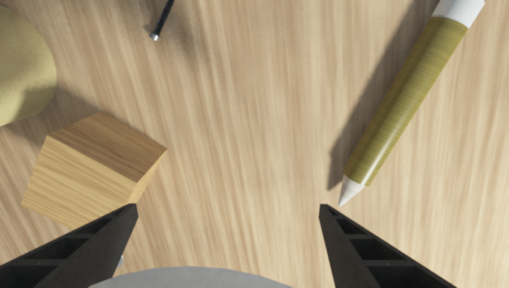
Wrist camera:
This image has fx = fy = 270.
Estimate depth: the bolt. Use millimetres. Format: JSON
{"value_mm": 146}
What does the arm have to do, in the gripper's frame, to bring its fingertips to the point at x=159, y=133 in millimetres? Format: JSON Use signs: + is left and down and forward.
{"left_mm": 50, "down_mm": -6, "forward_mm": 73}
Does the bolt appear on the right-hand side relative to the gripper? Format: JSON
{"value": false}
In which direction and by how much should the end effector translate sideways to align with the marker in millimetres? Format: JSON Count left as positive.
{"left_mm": -92}
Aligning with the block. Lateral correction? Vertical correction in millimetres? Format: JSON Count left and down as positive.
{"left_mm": 70, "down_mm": -4}
